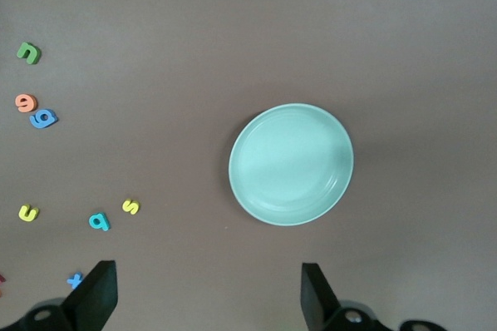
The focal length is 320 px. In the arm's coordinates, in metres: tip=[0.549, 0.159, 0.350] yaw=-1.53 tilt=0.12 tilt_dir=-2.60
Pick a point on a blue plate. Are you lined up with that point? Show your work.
Blue plate: at (291, 160)
Where the gripper would land: (210, 141)
Gap right in the image ≈ 0.130 m
Gap up in the image ≈ -0.034 m
Image right, in the arm's axes = (cos(yaw), sin(yaw)) = (cos(-1.53), sin(-1.53)) = (0.041, -0.999)
Image up, in the arm's axes = (-sin(yaw), cos(yaw)) = (0.999, 0.041)
Move = gap right · image right + gap up · image up = 0.130 · (0.041, -0.999) + (-0.034) · (0.999, 0.041) = (-0.029, -0.131) m
New position = tip + move = (0.549, 0.159) + (-0.029, -0.131) = (0.520, 0.028) m
Distance to move = √((-0.029)² + (-0.131)²) = 0.134 m
Lined up (within 0.02 m)? 0.134 ≥ 0.02, so no
